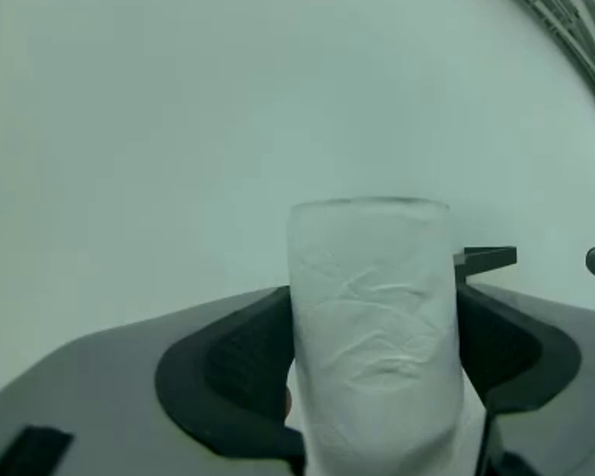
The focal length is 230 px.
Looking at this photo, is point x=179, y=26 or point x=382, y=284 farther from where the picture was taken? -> point x=179, y=26
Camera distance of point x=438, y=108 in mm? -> 300 millimeters
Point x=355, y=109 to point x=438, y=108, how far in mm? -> 171 millimeters
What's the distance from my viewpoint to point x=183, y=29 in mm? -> 232 millimeters
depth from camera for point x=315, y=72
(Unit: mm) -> 261 millimeters
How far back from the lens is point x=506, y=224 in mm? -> 333 millimeters
